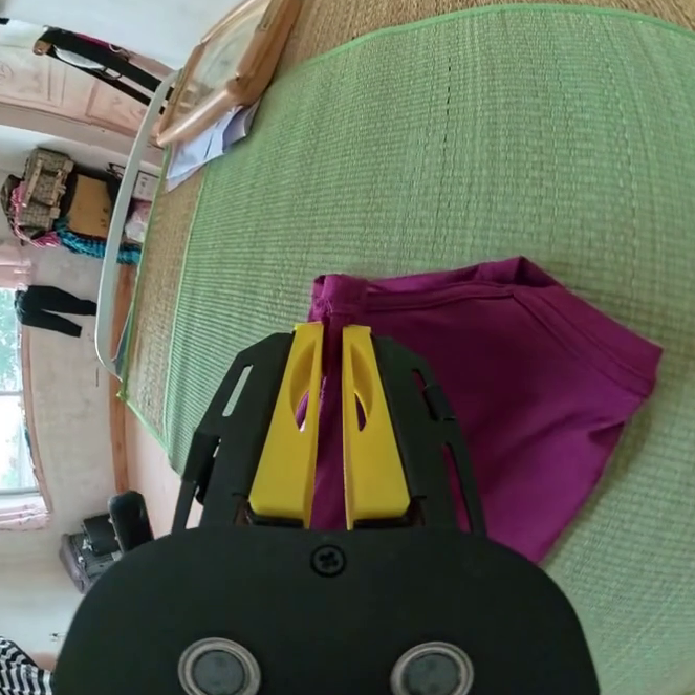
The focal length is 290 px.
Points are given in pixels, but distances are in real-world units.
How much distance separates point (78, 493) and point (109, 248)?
11.847 feet

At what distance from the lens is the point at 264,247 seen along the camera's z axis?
1.248ft

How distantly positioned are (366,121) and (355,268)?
0.611ft

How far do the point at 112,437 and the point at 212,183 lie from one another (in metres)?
3.43

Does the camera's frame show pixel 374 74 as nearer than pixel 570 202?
No

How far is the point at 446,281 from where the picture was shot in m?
0.23

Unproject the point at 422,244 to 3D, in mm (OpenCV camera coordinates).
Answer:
(71, -94, 258)

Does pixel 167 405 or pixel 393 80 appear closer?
pixel 393 80

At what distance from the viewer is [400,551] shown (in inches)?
1.89

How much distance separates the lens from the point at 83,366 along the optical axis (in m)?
2.21

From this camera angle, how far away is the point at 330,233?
318mm

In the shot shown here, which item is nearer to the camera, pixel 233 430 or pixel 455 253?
pixel 233 430

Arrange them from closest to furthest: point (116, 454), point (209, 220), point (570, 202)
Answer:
1. point (570, 202)
2. point (209, 220)
3. point (116, 454)

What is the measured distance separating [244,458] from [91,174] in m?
2.72

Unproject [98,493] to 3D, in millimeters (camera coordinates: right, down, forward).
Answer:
(-2969, 1823, 2474)

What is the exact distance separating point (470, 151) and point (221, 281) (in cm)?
38.9

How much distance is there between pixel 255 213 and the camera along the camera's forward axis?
1.300ft

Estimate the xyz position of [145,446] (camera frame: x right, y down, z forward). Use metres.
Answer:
(-1.926, 0.973, 2.314)

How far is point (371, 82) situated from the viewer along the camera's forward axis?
0.28m

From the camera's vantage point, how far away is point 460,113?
0.23 metres

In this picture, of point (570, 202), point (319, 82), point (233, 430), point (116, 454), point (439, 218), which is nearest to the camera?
point (233, 430)

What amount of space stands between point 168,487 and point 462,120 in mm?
2817

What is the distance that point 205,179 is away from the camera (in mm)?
496
